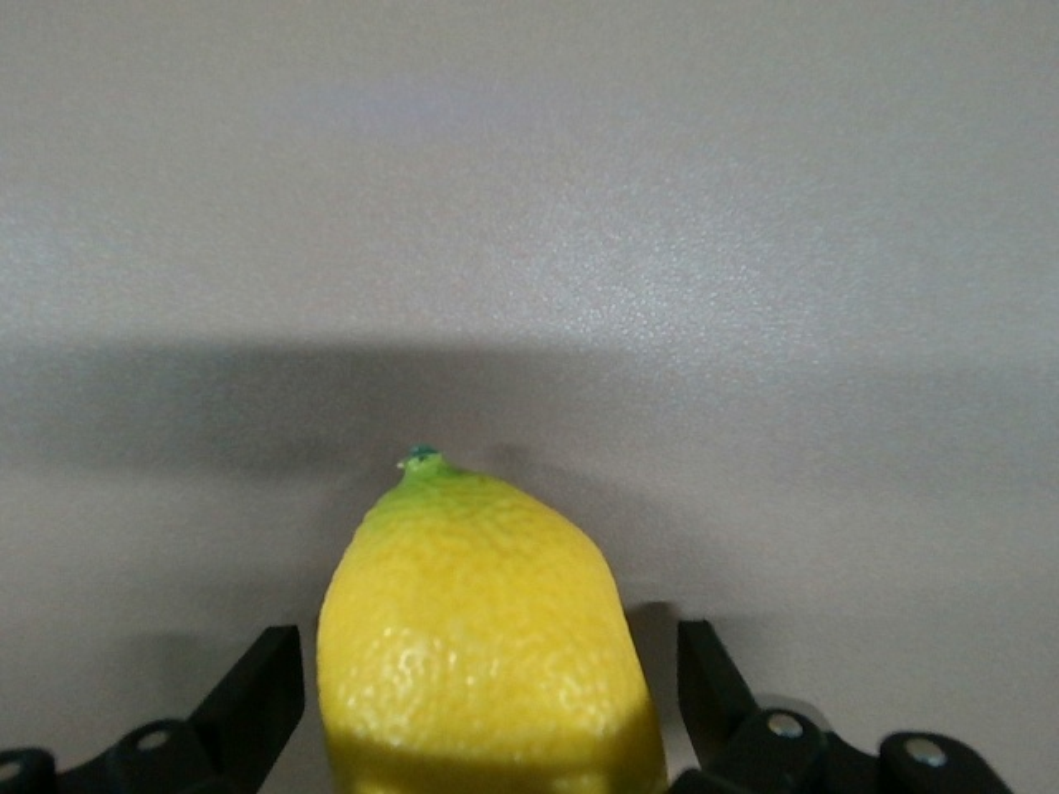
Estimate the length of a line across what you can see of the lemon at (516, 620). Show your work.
Actual size ~ 5.4 cm
Edge pixels: (320, 620), (624, 620)
Apparent size = 624 - 320 = 304 px
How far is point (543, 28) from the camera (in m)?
0.145
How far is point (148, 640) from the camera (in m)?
0.153
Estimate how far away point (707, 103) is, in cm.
14.7
